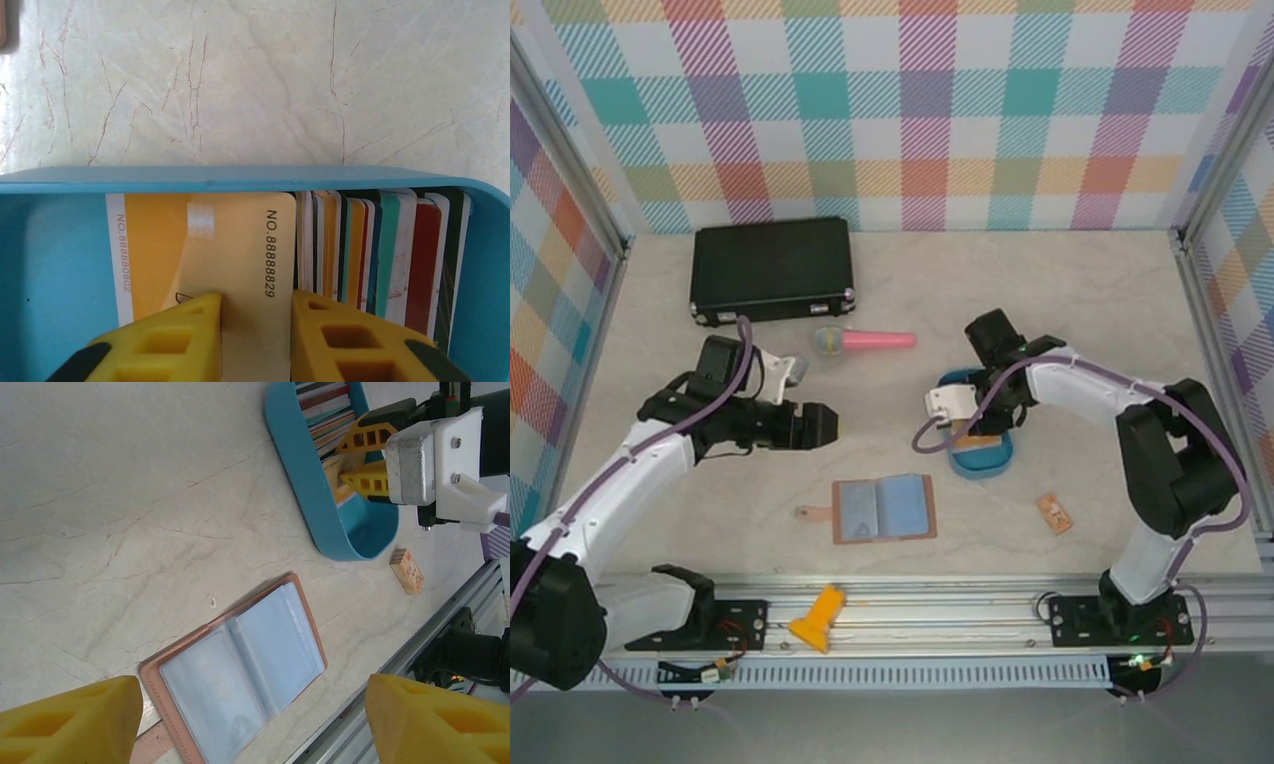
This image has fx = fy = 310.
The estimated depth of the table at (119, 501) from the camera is 0.20 meters.
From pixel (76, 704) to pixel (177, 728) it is 0.17 meters.
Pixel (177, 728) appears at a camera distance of 0.22 meters.
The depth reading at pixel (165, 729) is 0.22 meters.
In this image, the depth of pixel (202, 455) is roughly 0.24 meters.
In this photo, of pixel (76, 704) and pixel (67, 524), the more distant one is pixel (67, 524).
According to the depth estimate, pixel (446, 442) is 0.17 meters from the camera.
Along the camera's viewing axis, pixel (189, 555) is 0.23 meters out.
